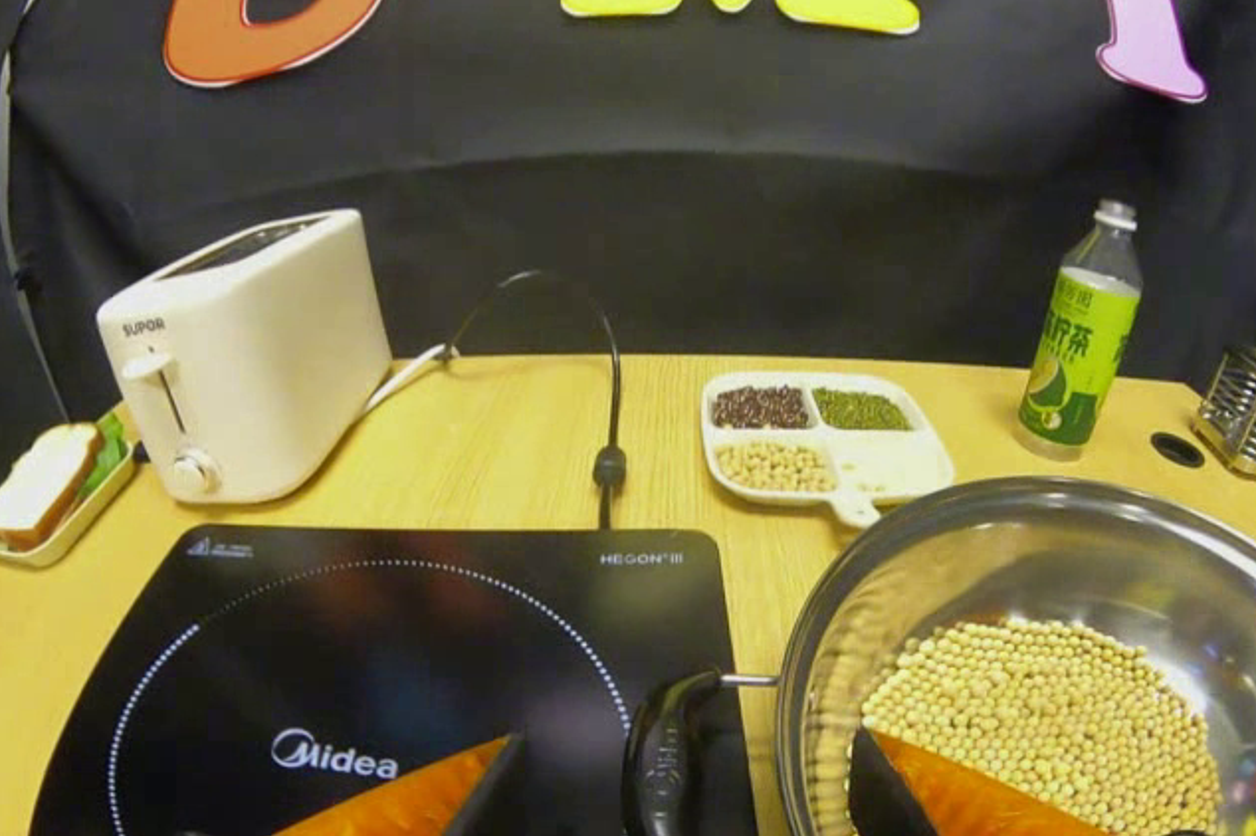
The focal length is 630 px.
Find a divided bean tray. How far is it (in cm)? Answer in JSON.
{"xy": [823, 432], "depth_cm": 39.0}
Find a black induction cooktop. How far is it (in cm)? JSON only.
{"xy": [381, 648], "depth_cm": 20.5}
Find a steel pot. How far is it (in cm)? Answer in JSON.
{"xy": [1092, 561], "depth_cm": 25.6}
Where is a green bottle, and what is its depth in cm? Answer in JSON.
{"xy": [1082, 331], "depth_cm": 35.2}
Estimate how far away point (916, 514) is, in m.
0.234
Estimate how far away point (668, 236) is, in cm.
54.6
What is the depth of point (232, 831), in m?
0.126
